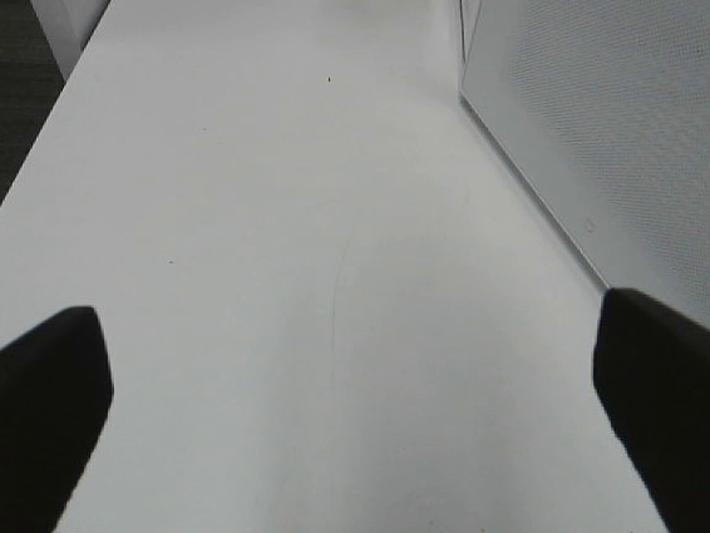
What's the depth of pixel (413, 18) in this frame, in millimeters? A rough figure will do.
Around 605 millimetres.
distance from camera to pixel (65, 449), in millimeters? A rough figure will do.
Around 107 millimetres.
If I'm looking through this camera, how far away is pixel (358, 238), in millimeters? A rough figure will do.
Around 449 millimetres.
